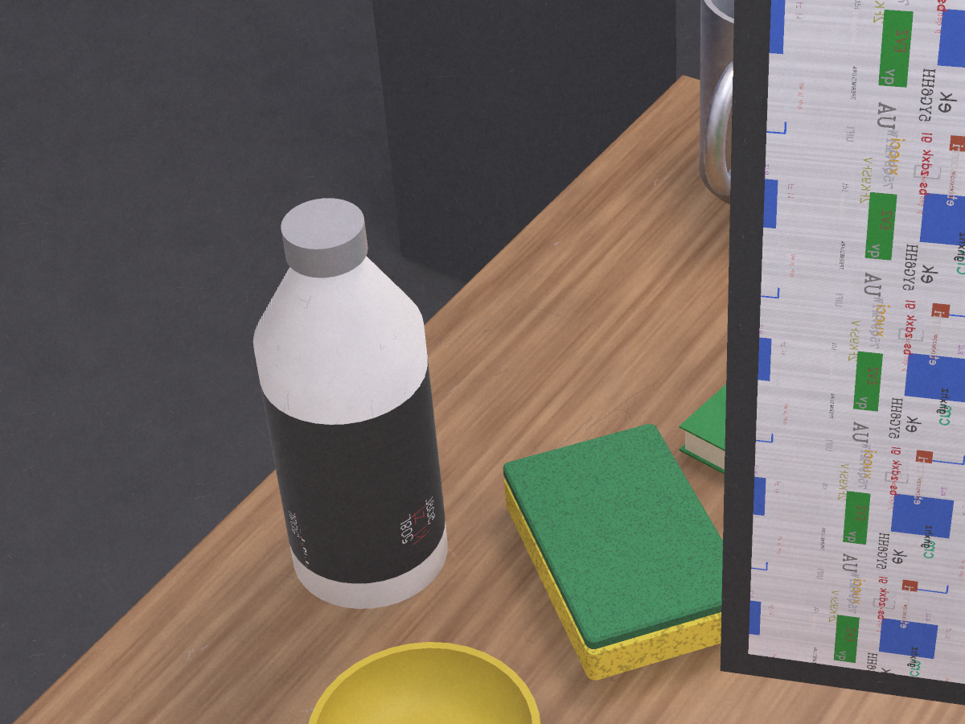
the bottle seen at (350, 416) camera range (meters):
0.743
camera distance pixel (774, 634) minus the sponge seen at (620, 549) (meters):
-0.153
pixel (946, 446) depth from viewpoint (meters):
0.572
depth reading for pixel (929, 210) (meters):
0.520
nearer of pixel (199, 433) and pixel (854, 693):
pixel (854, 693)
